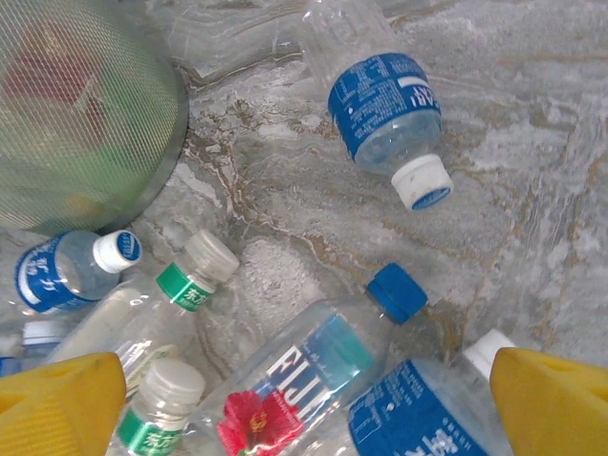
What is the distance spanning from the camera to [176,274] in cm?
25.9

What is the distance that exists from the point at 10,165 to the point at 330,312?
224 millimetres

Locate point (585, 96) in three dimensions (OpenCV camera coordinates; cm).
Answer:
(17.5, -8.2, 23.0)

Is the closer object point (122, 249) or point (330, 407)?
point (330, 407)

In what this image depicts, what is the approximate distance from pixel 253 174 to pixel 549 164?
0.686 ft

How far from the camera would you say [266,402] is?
201mm

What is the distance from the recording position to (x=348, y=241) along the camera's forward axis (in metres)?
0.263

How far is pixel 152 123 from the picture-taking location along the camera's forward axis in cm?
31.4

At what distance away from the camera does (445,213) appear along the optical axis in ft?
0.797

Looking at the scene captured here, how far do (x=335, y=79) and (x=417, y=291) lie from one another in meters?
0.138

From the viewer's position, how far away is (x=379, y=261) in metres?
0.252

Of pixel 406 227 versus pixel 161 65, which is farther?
pixel 161 65

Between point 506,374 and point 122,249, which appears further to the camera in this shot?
point 122,249

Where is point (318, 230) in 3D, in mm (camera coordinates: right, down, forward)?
(11, 2, 274)

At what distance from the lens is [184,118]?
348 mm

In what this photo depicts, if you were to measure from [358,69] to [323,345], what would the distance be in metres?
0.160

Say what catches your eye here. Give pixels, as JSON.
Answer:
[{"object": "clear Fiji bottle", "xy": [317, 366]}]

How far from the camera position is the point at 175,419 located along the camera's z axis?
23.9 cm
